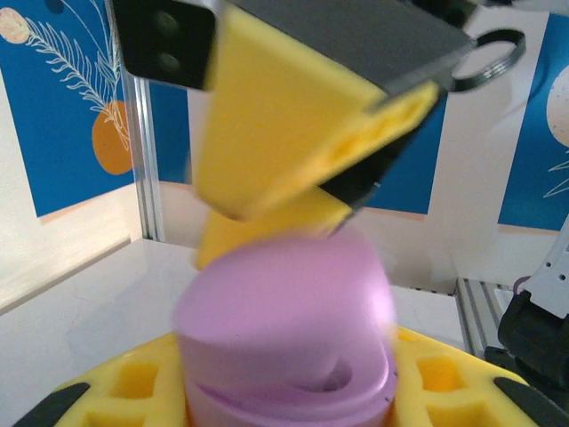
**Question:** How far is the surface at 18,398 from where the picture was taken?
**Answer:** It's 41.6 centimetres away.

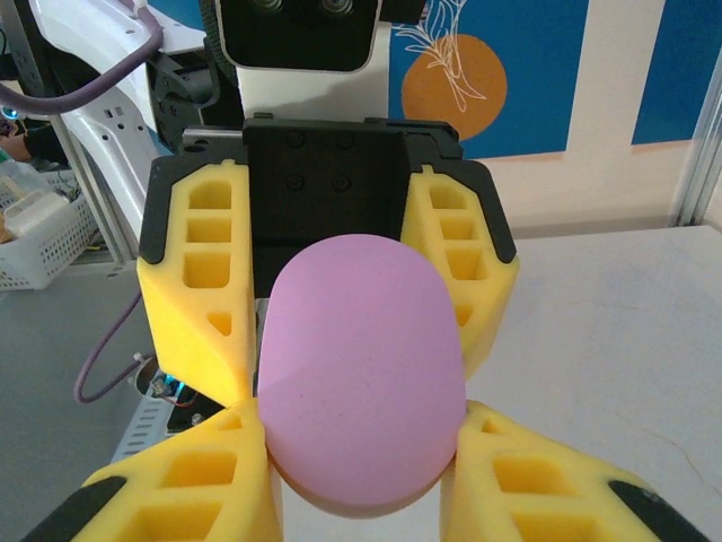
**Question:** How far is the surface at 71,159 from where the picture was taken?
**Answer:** It's 69.9 centimetres away.

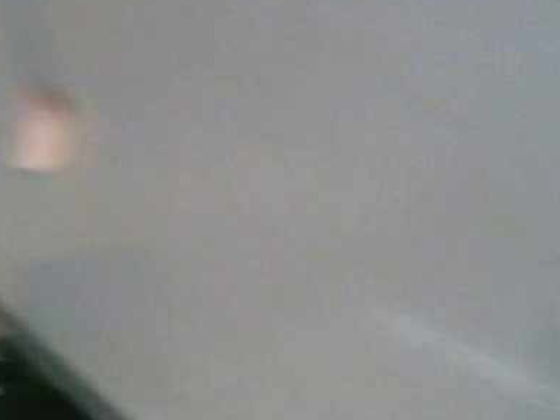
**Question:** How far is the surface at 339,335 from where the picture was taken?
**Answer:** It's 25.8 centimetres away.

